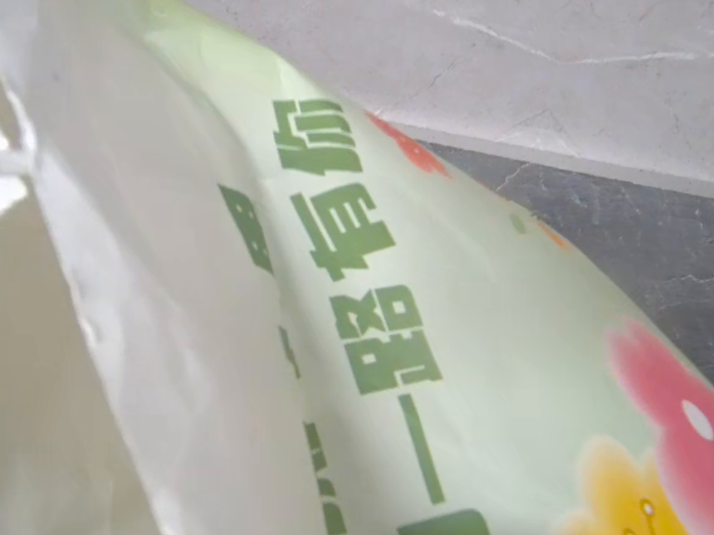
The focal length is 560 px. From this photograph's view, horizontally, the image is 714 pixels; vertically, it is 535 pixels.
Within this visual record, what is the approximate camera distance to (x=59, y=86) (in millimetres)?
69

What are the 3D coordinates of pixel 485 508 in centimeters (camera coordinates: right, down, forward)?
(2.5, 4.5, 10.6)

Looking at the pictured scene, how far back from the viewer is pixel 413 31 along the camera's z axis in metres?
0.45

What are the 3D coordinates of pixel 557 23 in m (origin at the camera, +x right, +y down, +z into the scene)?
(0.137, -0.152, 0.413)

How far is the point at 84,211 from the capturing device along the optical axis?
6.1cm

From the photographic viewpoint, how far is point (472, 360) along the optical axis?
0.388 feet

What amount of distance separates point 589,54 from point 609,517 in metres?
0.38

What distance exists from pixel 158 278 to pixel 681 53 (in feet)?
1.42

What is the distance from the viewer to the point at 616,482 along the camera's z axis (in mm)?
113

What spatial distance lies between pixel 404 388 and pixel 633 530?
0.06 m

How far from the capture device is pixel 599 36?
1.345 ft

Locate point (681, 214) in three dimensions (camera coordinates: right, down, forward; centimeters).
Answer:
(23.4, -3.3, 41.6)

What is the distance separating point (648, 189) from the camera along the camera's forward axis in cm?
43.1

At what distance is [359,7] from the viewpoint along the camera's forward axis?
45.1cm

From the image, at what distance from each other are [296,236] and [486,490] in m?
0.07

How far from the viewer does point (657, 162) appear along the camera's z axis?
0.45m

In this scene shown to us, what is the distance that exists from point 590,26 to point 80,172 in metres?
0.42
